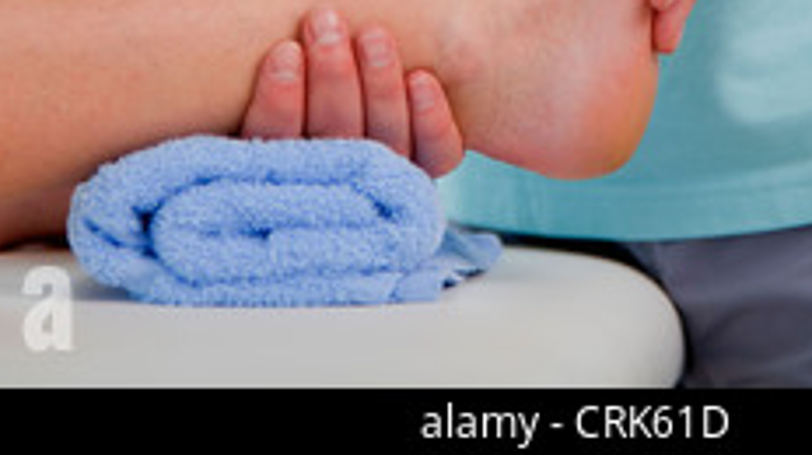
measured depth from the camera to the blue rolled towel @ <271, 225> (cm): 101.4
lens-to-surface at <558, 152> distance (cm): 110.0
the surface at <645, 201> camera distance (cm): 116.1
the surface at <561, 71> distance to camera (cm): 110.3
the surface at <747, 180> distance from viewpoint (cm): 113.8
